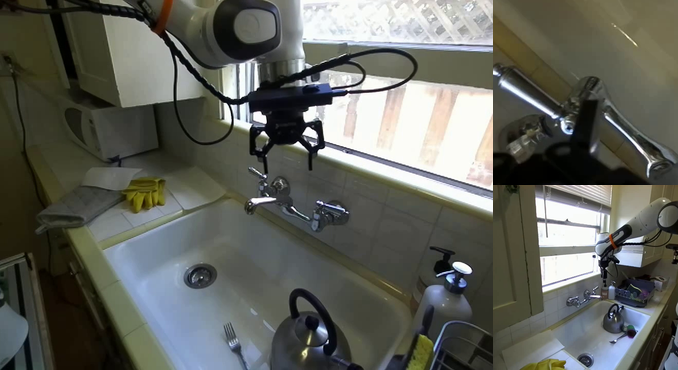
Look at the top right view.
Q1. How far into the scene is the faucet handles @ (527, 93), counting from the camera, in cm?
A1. 29.5 centimetres

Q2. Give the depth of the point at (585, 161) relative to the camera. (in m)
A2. 0.111 metres

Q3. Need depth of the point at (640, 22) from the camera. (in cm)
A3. 61.1 centimetres

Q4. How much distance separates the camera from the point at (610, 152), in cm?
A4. 50.1 centimetres

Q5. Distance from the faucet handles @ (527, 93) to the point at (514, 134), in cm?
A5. 9.8 centimetres

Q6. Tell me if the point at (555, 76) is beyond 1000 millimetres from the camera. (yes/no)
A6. no

